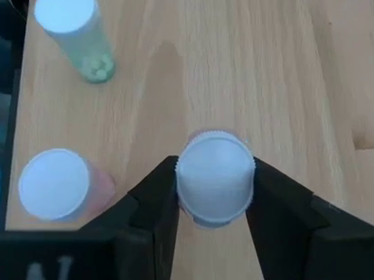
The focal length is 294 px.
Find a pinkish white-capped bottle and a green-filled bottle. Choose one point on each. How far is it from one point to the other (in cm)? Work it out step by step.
Pinkish white-capped bottle: pixel (57, 185), depth ≈ 10.9 cm
Green-filled bottle: pixel (75, 31), depth ≈ 12.8 cm
Offset across the image ≈ 6.3 cm
Depth offset = 12.8 − 10.9 = 1.9 cm
Total distance = √(offset across the image² + depth offset²) = √(6.3² + 1.9²) = 6.6 cm
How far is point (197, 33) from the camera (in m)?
0.20
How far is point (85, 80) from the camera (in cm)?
18.7
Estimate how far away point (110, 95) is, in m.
0.18
